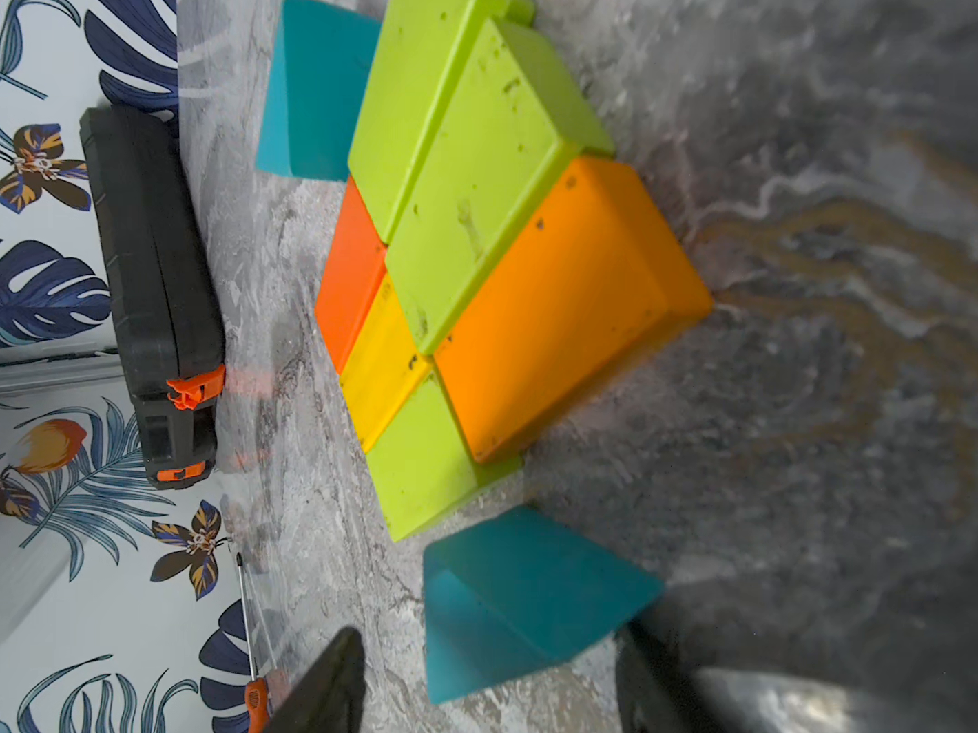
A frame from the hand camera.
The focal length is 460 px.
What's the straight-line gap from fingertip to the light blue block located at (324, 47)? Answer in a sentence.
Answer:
The distance from the fingertips to the light blue block located at (324, 47) is 15.0 cm.
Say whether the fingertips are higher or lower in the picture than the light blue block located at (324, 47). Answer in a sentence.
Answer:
In the picture, the fingertips appear lower than the light blue block located at (324, 47).
